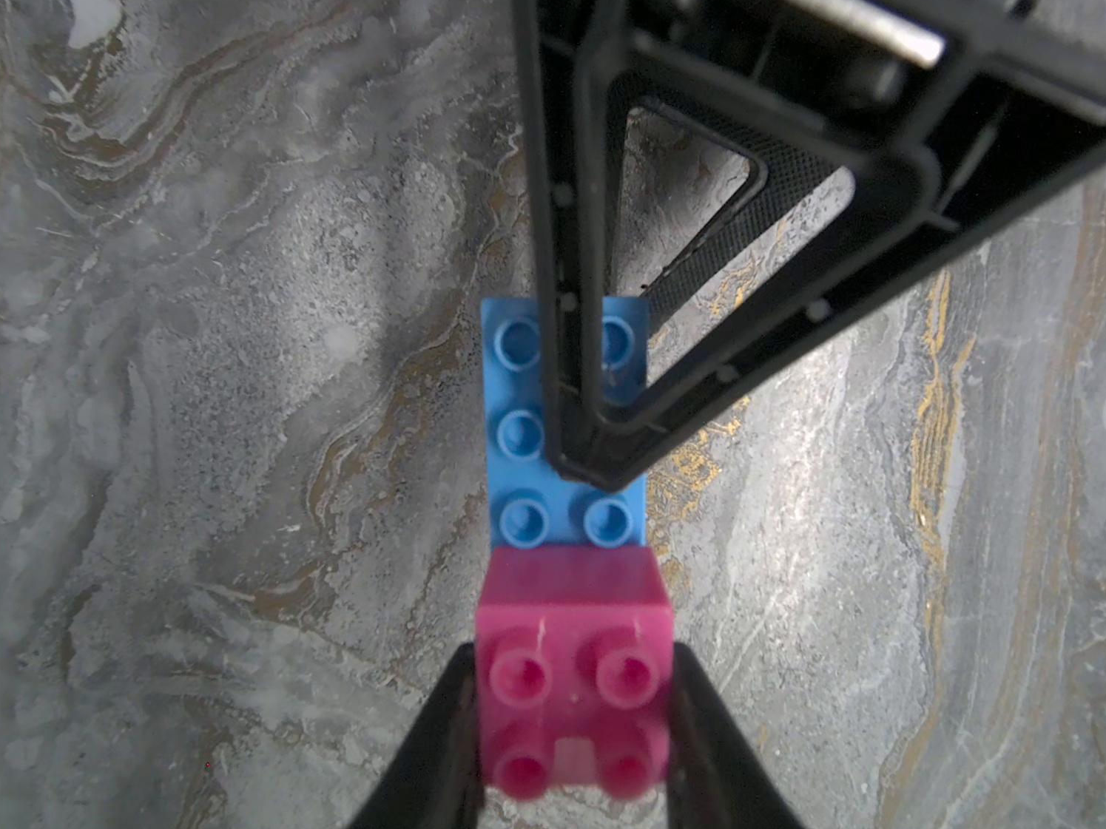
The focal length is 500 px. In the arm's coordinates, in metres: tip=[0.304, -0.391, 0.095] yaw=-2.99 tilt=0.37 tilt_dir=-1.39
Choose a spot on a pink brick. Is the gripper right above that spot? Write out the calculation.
Pink brick: pixel (575, 610)
Going straight down, the gripper lands at: (579, 673)
Offset right in the image ≈ -0.001 m
Offset up in the image ≈ 0.020 m
Image right, in the arm's axes = (cos(yaw), sin(yaw)) = (cos(-2.99), sin(-2.99)) = (-0.989, -0.151)
Image up, in the arm's axes = (-sin(yaw), cos(yaw)) = (0.151, -0.989)
Move = offset right × image right + offset up × image up = -0.001 × (-0.989, -0.151) + 0.020 × (0.151, -0.989) = (0.004, -0.020) m
Goal = tip + move = (0.304, -0.391) + (0.004, -0.020) = (0.308, -0.411) m
Length of the move = √(0.004² + (-0.020)²) = 0.02040 m
Lined up (within 0.02 m)? 0.02040 ≥ 0.02, so no
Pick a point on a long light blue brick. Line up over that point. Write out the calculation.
Long light blue brick: pixel (524, 432)
Going straight down, the gripper lands at: (579, 673)
Offset right in the image ≈ -0.010 m
Offset up in the image ≈ 0.044 m
Image right, in the arm's axes = (cos(yaw), sin(yaw)) = (cos(-2.99), sin(-2.99)) = (-0.989, -0.151)
Image up, in the arm's axes = (-sin(yaw), cos(yaw)) = (0.151, -0.989)
Move = offset right × image right + offset up × image up = -0.010 × (-0.989, -0.151) + 0.044 × (0.151, -0.989) = (0.017, -0.042) m
Goal = tip + move = (0.304, -0.391) + (0.017, -0.042) = (0.321, -0.433) m
Length of the move = √(0.017² + (-0.042)²) = 0.045 m
Lined up before moving (within 0.02 m)? 0.045 ≥ 0.02, so no
